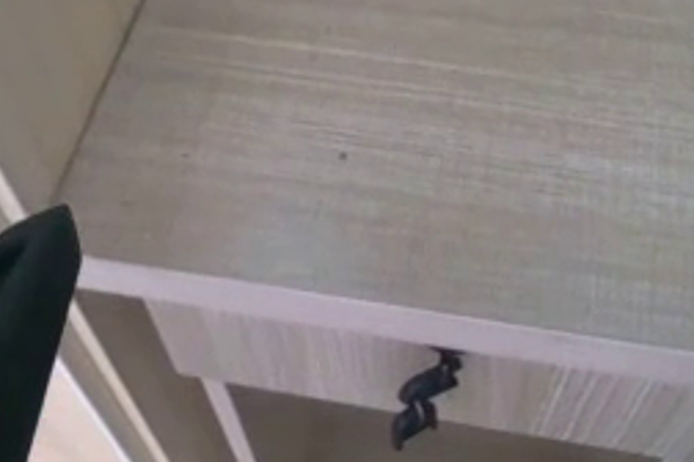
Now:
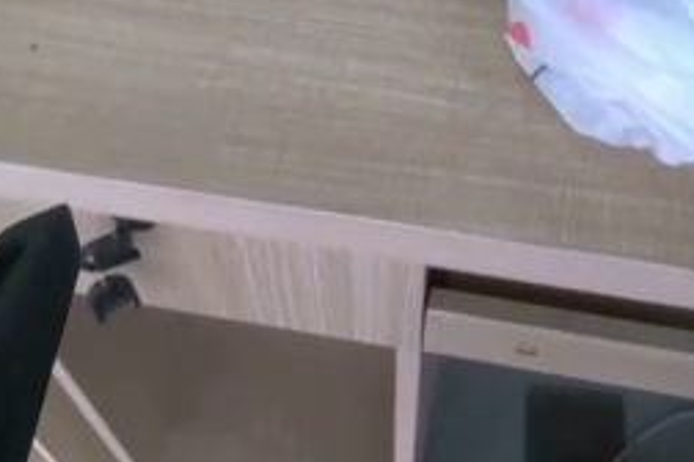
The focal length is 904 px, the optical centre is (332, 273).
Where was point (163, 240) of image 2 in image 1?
[474, 367]
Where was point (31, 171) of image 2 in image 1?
[365, 305]
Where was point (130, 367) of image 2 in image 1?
[289, 437]
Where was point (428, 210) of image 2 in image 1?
out of view
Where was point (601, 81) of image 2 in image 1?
out of view
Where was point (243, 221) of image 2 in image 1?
[615, 363]
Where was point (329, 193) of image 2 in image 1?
out of view
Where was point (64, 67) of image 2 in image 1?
[383, 180]
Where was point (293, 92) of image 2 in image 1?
[648, 211]
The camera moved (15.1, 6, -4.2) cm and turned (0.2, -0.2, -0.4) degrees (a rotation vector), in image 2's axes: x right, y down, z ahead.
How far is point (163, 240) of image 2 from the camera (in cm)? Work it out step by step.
Match in image 1: (474, 367)
Lens distortion: small
Without the rotation = (474, 367) rotated by (-0.2, 0.2, 0.4) degrees = (477, 371)
Shift in x = 477 - 163 = 314 px
Pixels from centre = 477 - 332 = 145 px
Depth = (focal length * move right - pixels from centre * move ahead) / shift = (904 * 15.1 - 145 * (-4.2)) / 314 = (13650.4 - (-609)) / 314 = 14259.4 / 314 = 45.4 cm
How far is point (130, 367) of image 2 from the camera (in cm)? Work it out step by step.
Match in image 1: (289, 437)
Lens distortion: small
Without the rotation = (289, 437) rotated by (-0.2, 0.2, 0.4) degrees = (291, 440)
Shift in x = 291 - 130 = 161 px
Pixels from centre = 291 - 332 = -41 px
Depth = (focal length * move right - pixels from centre * move ahead) / shift = (904 * 15.1 - (-41) * (-4.2)) / 161 = (13650.4 - 172.2) / 161 = 13478.2 / 161 = 83.7 cm
